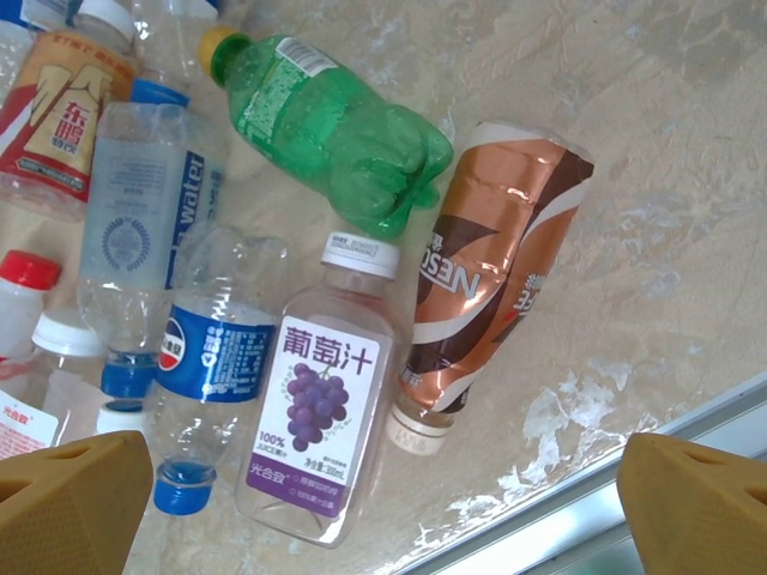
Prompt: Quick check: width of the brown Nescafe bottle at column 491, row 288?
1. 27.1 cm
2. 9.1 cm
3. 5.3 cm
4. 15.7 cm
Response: 3

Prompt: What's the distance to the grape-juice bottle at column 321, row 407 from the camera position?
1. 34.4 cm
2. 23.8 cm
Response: 2

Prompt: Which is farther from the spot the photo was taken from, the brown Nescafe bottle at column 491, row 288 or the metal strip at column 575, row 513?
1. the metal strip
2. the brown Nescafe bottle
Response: 1

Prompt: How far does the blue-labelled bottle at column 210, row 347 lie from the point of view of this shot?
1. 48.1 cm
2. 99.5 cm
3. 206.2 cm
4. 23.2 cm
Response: 4

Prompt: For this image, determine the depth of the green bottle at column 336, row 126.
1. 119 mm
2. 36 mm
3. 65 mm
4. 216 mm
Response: 4

